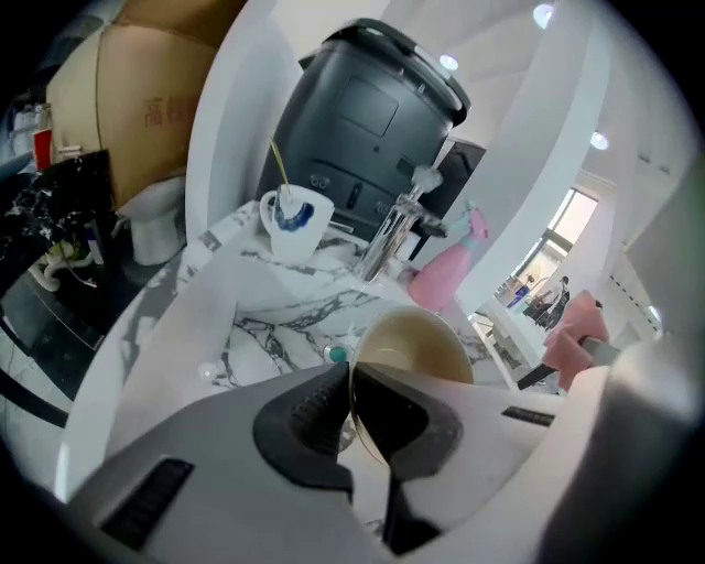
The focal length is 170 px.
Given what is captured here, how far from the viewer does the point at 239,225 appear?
6.99 inches

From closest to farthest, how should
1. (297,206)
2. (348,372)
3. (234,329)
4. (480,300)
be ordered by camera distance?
(348,372)
(297,206)
(234,329)
(480,300)

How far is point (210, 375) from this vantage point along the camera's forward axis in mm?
182

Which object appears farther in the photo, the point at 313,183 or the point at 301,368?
the point at 313,183

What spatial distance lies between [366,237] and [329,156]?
0.982 ft

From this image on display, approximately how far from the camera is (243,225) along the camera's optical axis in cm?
18.3

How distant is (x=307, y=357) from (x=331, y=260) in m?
0.178

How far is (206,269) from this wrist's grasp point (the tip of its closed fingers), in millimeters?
149

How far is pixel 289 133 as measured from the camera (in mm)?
354

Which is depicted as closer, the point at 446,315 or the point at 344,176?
the point at 446,315

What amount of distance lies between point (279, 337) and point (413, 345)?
0.777 feet

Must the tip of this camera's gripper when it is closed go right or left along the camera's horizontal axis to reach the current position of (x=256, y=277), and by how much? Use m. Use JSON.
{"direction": "left", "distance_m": 0.146}

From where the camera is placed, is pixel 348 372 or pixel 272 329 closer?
pixel 348 372

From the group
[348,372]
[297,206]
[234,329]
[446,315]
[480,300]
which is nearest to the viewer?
[348,372]

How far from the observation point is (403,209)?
216 millimetres

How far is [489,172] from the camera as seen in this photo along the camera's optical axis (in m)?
0.382

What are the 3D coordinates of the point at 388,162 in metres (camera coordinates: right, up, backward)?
(0.115, 0.374, -0.445)

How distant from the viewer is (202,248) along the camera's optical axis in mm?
122

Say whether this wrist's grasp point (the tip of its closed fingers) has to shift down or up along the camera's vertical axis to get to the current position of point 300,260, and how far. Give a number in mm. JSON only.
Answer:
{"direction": "up", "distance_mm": 87}

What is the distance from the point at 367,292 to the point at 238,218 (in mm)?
216

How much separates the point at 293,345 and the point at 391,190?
0.542 metres

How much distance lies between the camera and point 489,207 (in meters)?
0.379

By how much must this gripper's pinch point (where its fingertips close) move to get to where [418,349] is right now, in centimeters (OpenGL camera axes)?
(5.3, -0.7, -2.9)

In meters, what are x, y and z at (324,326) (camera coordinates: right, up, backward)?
(-0.051, -0.083, -0.309)

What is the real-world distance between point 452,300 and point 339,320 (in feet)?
0.787

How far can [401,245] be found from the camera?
258mm

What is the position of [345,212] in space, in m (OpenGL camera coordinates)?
(-0.019, 0.233, -0.521)
